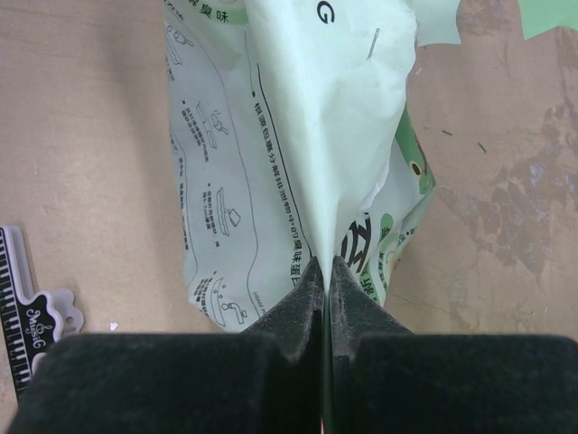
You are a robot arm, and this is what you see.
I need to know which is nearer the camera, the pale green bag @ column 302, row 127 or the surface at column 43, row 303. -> pale green bag @ column 302, row 127
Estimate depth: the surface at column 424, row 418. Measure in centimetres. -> 2.9
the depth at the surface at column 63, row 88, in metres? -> 0.316
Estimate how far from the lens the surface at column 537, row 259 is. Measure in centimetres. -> 31.5
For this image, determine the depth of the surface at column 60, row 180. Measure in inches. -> 11.9
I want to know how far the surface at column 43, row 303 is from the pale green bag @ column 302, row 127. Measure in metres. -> 0.237
